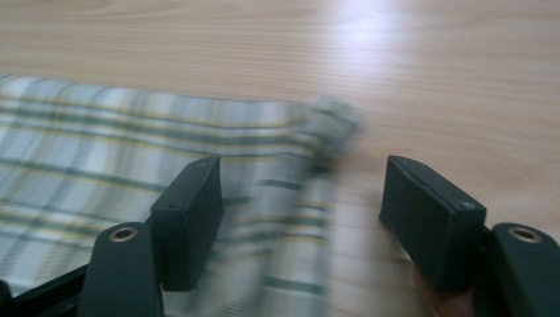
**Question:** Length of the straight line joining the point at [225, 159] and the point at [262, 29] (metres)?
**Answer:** Somewhere around 0.090 m.

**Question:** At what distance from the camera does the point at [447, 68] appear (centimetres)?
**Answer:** 14.5 cm or so.

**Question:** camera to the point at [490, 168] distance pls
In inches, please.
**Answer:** I'd say 4.5 in.

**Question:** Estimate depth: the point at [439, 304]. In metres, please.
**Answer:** I'd say 0.071 m.

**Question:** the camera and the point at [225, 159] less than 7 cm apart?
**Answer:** no

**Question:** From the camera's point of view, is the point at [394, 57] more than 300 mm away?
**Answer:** no

